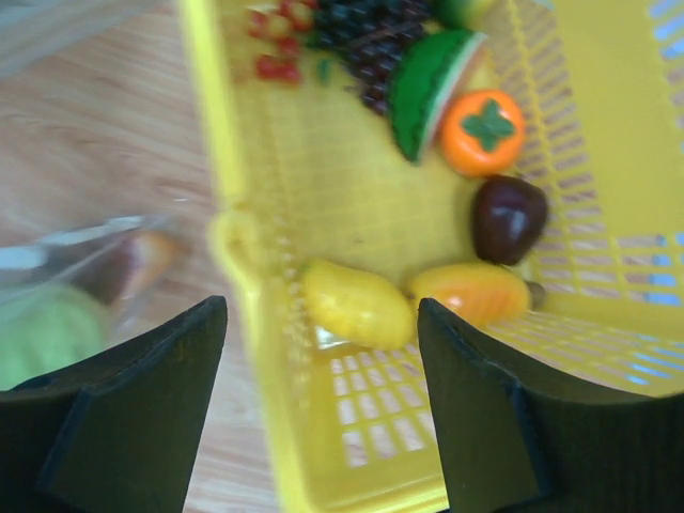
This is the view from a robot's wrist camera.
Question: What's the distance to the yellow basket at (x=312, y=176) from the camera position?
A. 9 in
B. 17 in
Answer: B. 17 in

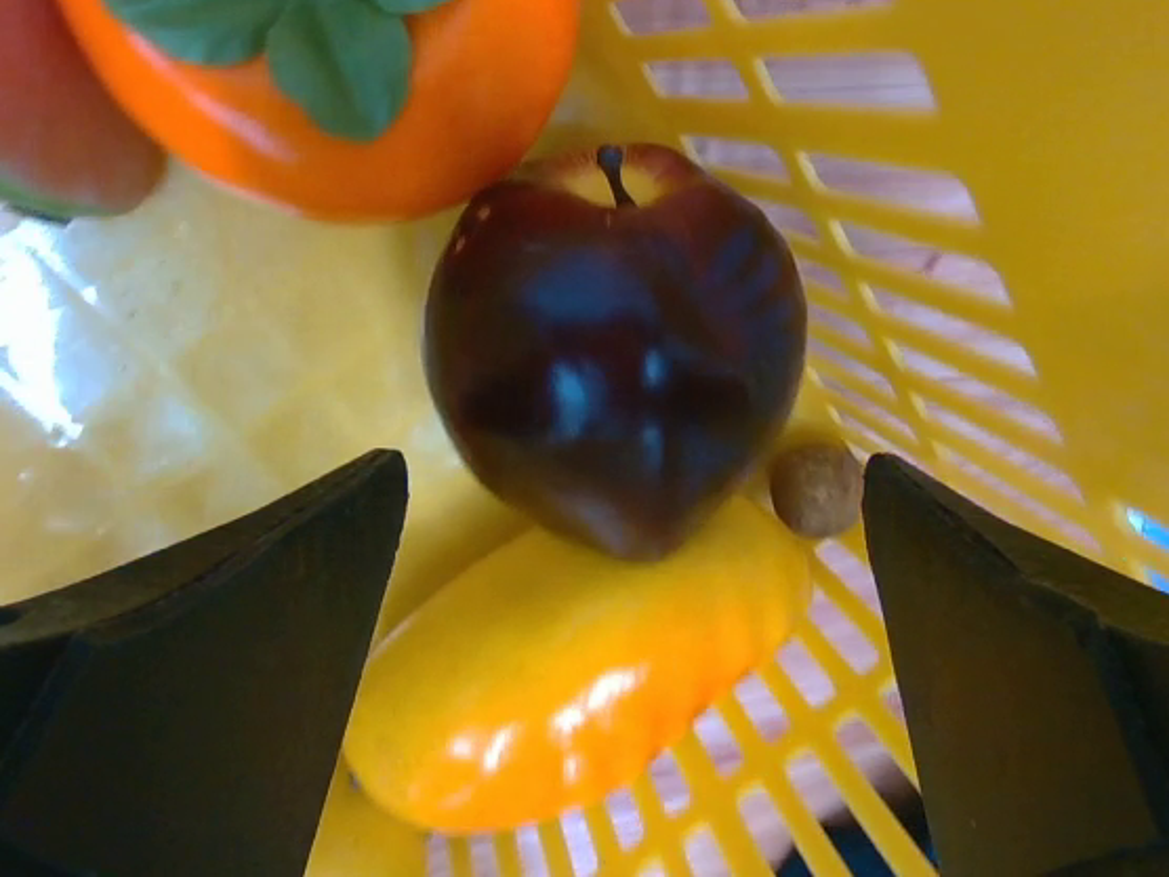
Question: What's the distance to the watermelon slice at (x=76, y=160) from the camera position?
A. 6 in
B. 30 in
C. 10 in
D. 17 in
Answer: A. 6 in

